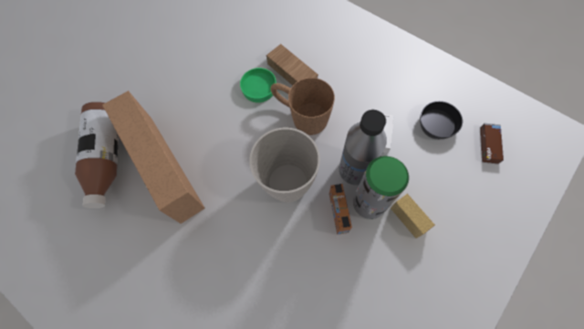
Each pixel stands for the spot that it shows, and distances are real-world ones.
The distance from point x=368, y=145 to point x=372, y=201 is 0.075 m.
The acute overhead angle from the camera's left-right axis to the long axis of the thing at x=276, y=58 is 46°.
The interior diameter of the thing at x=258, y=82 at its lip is 0.062 m.
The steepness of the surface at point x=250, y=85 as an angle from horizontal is 0°.
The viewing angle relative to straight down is 22°.
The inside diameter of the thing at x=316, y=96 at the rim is 0.071 m.
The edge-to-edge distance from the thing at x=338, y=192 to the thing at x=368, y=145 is 0.020 m.
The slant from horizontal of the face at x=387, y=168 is 0°.
